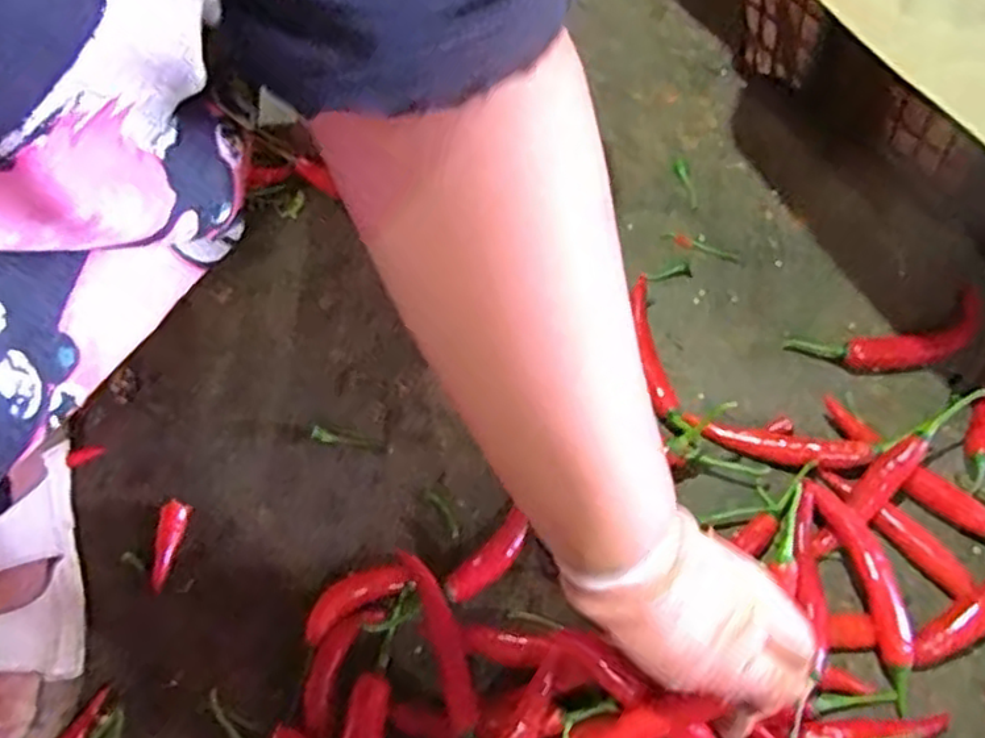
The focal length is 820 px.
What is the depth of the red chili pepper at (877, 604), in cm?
48.1
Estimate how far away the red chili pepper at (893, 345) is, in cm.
57.6
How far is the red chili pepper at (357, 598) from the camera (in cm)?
50.6
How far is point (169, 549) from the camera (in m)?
0.53
